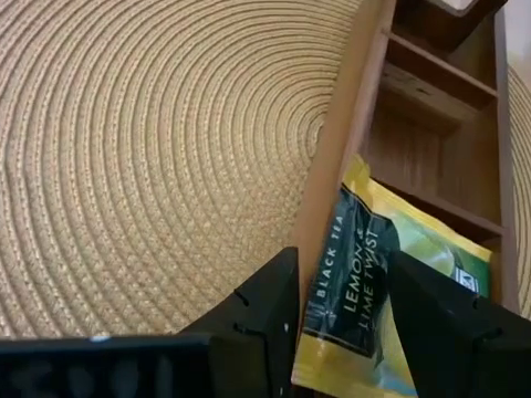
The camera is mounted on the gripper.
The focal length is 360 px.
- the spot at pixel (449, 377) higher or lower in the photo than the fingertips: Lower.
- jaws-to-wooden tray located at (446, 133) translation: Right by 63 millimetres; up by 23 millimetres; forward by 108 millimetres.
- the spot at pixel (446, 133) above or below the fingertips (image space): Above.
